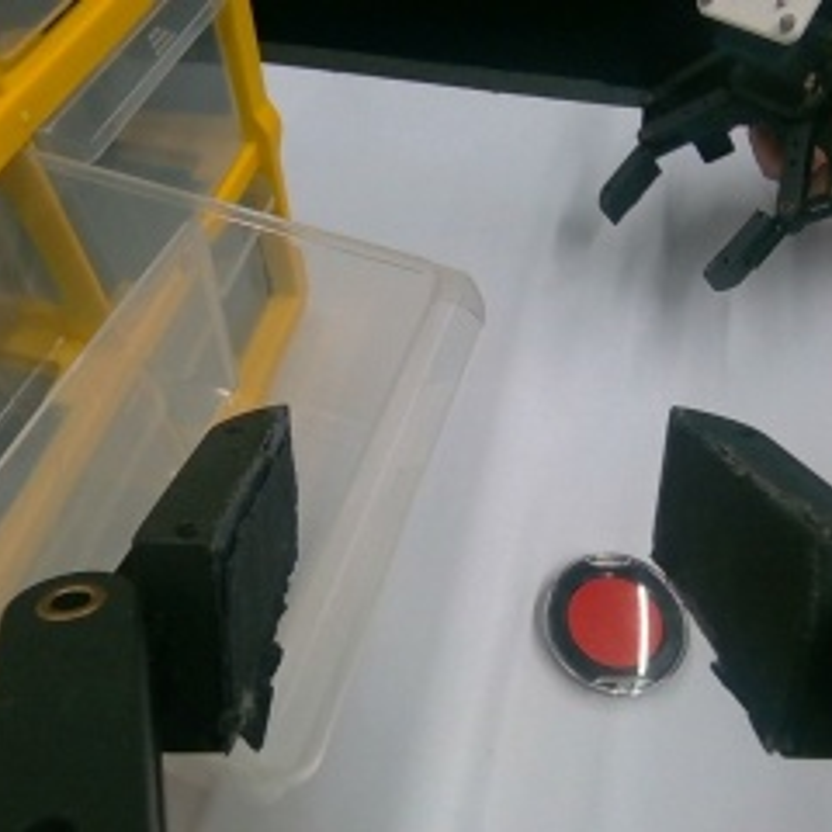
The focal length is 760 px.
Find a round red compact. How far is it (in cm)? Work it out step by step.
Pixel: (615, 615)
Opposite edges: (573, 566), (656, 682)
Span in pixels = sqrt((656 - 573)**2 + (682 - 566)**2) = 143 px
Actual span ~ 5.8 cm
Distance from the camera = focal length * actual span / span in pixels = 760 * 5.8 / 143 = 30.8 cm
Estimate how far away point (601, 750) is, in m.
0.302
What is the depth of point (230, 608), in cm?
7.4
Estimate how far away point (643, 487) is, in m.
0.370
